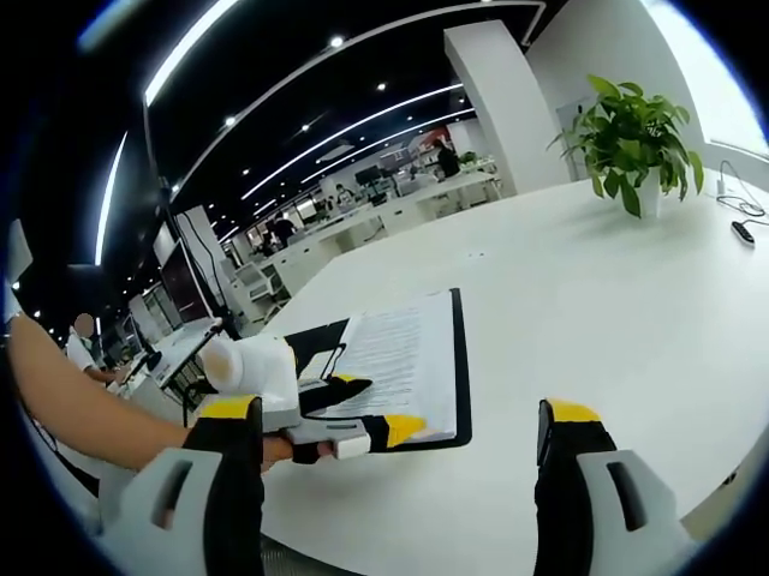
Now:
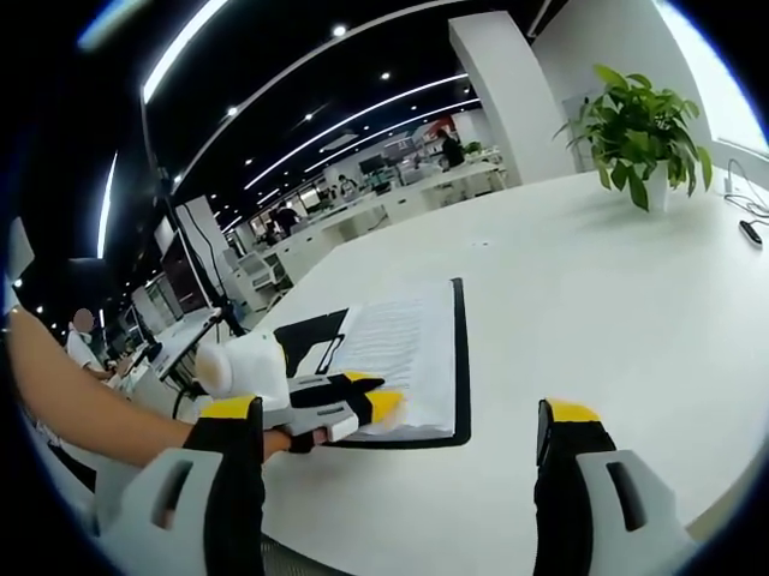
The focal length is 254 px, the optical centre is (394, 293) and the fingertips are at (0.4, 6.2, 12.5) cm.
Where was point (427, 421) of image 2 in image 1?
[429, 424]
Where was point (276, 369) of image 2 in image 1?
[286, 369]
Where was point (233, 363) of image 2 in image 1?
[245, 359]
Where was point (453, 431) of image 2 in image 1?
[455, 433]
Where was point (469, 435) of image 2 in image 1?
[470, 436]
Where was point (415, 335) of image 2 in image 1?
[415, 343]
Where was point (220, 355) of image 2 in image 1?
[232, 351]
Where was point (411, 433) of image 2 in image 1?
[414, 436]
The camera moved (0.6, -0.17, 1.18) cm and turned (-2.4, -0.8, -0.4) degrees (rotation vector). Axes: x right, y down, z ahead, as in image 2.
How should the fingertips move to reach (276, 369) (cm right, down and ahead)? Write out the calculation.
In image 1: (286, 369)
Lens distortion: significant, but it mostly cancels in the depth
Without the rotation = (286, 369) rotated by (2.4, 0.8, 0.4) degrees = (291, 356)
Shift in x = 291 − 276 = 15 px
Pixels from centre = 291 − 394 = -103 px
Depth = (focal length × move right − pixels from centre × move ahead) / shift = (254 × 0.6 − (-103) × 1.18) / 15 = (152.4 − (-121.54)) / 15 = 273.94 / 15 = 18.3 cm
Right of the camera ≈ -9.5 cm
Down from the camera ≈ 6.1 cm
From the fingertips = (right, down, depth) − fingertips = (-9.5, 6.1, 18.3) − (0.4, 6.2, 12.5) = (-9.9, -0.1, 5.8) cm
Would the fingertips close on that exact spot? no
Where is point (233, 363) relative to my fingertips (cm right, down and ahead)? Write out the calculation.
In image 1: (245, 359)
Lens distortion: too large to triangulate
Depth by eye ≈ 15.1 cm
Right of the camera ≈ -11.5 cm
Down from the camera ≈ 5.0 cm
From the fingertips = (right, down, depth) − fingertips = (-11.5, 5.0, 15.1) − (0.4, 6.2, 12.5) = (-11.9, -1.2, 2.6) cm
Would the fingertips close on that exact spot? no
